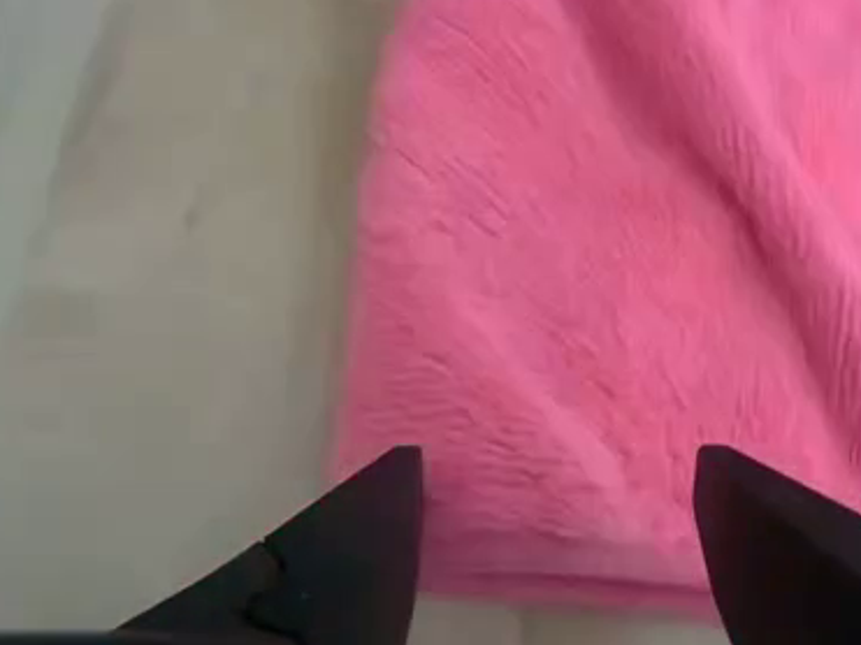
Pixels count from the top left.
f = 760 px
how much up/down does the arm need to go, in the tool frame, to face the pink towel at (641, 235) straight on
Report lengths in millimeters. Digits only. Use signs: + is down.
-21
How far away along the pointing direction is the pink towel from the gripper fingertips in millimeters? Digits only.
63
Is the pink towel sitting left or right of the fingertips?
right
